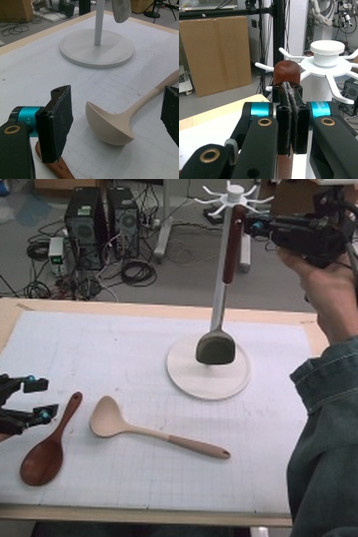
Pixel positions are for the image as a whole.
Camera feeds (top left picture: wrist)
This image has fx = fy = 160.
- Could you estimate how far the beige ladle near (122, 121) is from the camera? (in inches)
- I'd estimate 10.6 inches.
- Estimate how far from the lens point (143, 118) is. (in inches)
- The camera is 11.1 inches from point (143, 118).
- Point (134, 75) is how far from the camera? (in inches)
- Somewhere near 14.7 inches.
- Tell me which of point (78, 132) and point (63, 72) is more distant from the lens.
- Point (63, 72) is more distant.
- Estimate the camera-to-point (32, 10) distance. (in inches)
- The camera is 85.8 inches from point (32, 10).
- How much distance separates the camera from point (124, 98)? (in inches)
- Maybe 12.5 inches.
